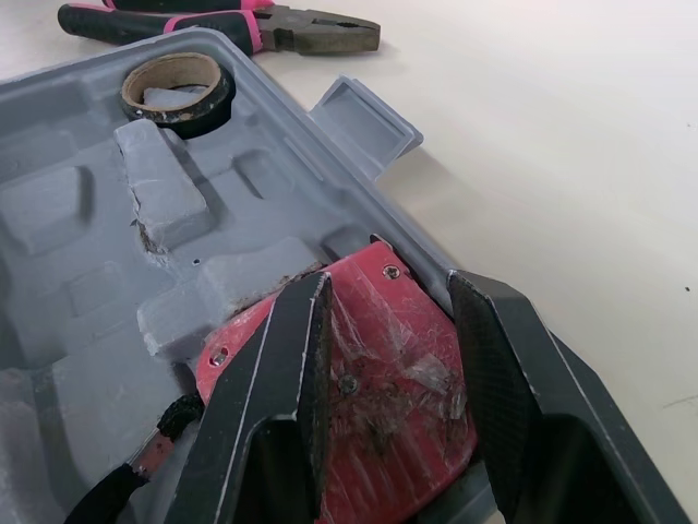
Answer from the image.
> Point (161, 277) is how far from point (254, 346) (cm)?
6.4 cm
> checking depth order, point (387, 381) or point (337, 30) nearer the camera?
Point (387, 381)
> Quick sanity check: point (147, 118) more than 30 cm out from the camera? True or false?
False
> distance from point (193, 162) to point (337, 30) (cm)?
9.6 cm
